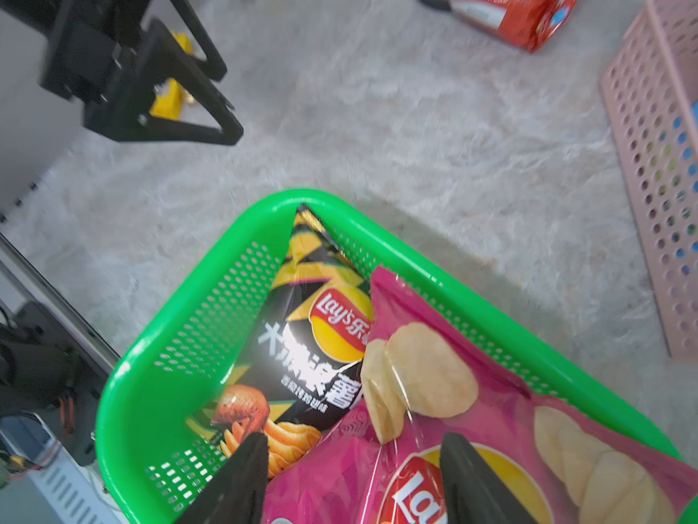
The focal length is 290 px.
[INFO] vertical gripper jog to the green basket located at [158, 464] in wrist frame (centimeters): down by 15
[INFO] fingertip-to-magenta bag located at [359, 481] displacement (centimeters): right by 0, down by 8, forward by 4
[INFO] the green basket lateral offset relative to the gripper (centimeters): left by 16
[INFO] fingertip approach offset of the green basket (centimeters): 9
